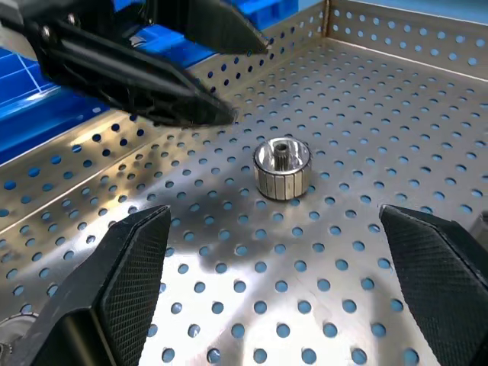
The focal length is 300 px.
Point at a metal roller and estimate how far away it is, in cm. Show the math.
Position in the image: (282, 158)
Edge pixels: (282, 137), (282, 200)
Apparent span = 200 - 137 = 63 px
True span ≈ 3.9 cm
Distance = focal length × true span / apparent span = 300 × 3.9 / 63 = 18.6 cm
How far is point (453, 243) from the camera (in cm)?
6.9
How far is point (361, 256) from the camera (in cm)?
15.8
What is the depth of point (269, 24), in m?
0.286
